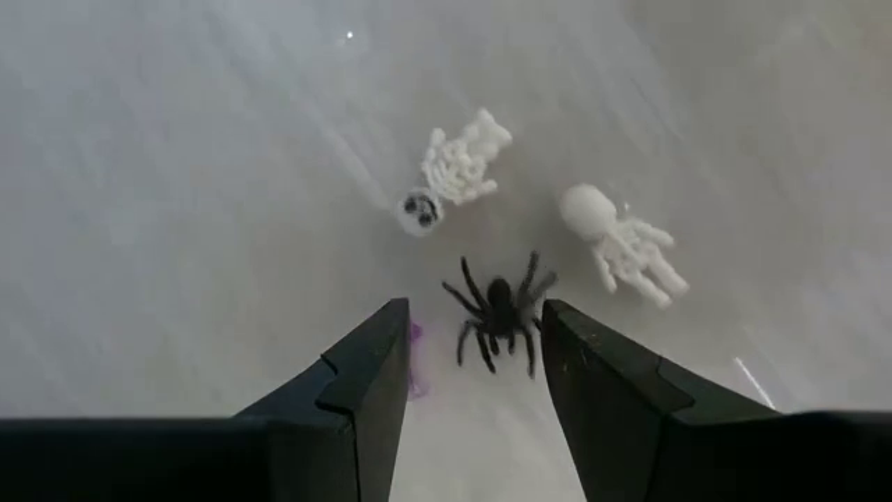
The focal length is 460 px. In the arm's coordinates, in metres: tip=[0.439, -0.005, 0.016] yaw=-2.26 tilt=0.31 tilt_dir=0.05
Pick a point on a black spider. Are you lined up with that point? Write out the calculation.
Black spider: at (498, 320)
Spot straight below the gripper: (496, 309)
Offset right in the picture ~ 0.000 m
Offset up in the picture ~ -0.004 m
Picture right, in the arm's axes = (cos(yaw), sin(yaw)) = (cos(-2.26), sin(-2.26)) = (-0.636, -0.772)
Picture up, in the arm's axes = (-sin(yaw), cos(yaw)) = (0.772, -0.636)
Move = offset right * picture right + offset up * picture up = 0.000 * (-0.636, -0.772) + (-0.004) * (0.772, -0.636) = (-0.003, 0.003) m
Target = tip + move = (0.439, -0.005) + (-0.003, 0.003) = (0.436, -0.002) m
Distance to move = sqrt((-0.003)**2 + 0.003**2) = 0.004 m
Lined up (within 0.02 m)? 0.004 < 0.02, so yes
